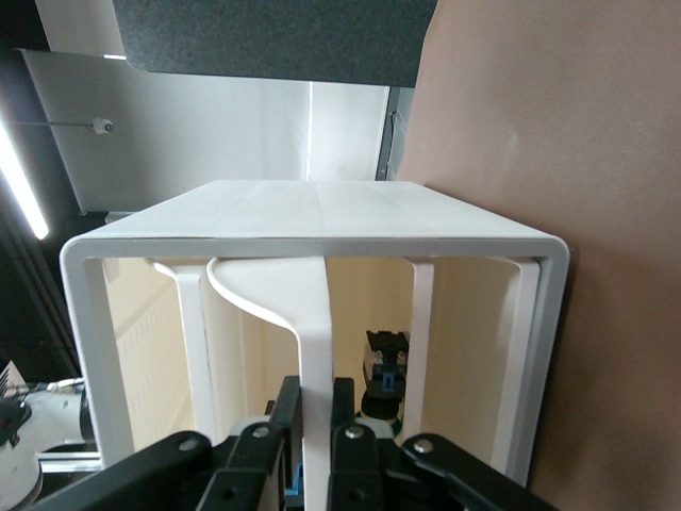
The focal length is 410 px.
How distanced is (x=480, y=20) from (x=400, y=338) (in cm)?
31.6

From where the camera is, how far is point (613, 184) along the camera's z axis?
0.222 meters

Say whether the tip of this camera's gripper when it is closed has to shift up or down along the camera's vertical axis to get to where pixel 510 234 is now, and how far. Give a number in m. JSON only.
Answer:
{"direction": "up", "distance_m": 0.077}

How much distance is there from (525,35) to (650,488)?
12.06 inches

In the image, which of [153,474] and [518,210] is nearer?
[153,474]

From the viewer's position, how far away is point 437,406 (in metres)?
0.372

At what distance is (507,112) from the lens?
1.119ft

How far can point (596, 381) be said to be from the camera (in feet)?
0.760

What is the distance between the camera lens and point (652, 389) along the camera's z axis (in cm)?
19.4

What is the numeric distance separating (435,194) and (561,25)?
0.191 metres

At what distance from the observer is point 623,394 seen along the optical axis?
212 millimetres

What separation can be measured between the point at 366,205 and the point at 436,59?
304mm

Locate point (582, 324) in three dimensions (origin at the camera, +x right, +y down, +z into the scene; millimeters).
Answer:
(142, 38, 244)

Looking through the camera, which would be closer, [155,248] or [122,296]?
[155,248]

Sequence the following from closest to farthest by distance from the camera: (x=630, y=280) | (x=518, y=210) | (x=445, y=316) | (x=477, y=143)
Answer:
1. (x=630, y=280)
2. (x=518, y=210)
3. (x=445, y=316)
4. (x=477, y=143)

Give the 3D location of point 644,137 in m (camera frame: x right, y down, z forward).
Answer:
(0.149, -0.061, 0.202)

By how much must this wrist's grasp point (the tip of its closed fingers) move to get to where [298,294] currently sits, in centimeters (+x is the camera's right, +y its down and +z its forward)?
(-1.0, -4.7, 2.2)

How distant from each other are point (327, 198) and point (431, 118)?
24.9 centimetres

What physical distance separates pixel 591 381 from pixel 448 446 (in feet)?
0.557

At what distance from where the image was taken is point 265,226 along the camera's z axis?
259mm

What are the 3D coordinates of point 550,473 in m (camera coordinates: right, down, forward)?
(0.137, 0.142, 0.271)

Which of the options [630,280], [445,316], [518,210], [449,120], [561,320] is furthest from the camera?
[449,120]

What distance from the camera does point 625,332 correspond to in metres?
0.212

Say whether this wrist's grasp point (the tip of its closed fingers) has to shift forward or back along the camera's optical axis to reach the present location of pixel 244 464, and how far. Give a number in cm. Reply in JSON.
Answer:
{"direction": "back", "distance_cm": 6.0}

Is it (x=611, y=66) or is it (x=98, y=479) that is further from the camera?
(x=611, y=66)

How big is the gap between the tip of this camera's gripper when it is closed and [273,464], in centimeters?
5.8

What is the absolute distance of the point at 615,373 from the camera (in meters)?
0.218
